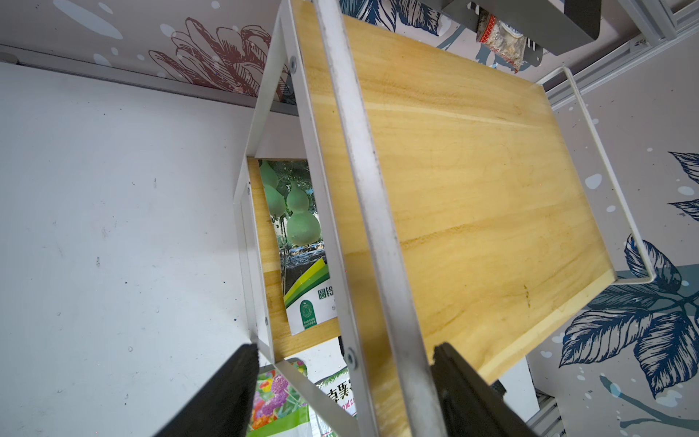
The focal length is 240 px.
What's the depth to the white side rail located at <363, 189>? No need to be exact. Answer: The white side rail located at <363, 189> has a depth from the camera of 8cm.
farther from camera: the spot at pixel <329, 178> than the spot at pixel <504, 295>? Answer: Nope
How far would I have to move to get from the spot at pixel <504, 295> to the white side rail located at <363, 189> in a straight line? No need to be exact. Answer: Going straight from the spot at pixel <504, 295> to the white side rail located at <363, 189> covers 13cm.
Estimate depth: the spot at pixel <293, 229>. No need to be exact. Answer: The distance from the camera to the spot at pixel <293, 229> is 27cm.
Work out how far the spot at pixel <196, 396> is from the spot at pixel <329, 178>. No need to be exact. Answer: As the crow flies, the spot at pixel <196, 396> to the spot at pixel <329, 178> is 8cm.
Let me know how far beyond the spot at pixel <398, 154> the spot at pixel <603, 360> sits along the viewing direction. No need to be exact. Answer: The distance from the camera to the spot at pixel <603, 360> exceeds that to the spot at pixel <398, 154> by 45cm.
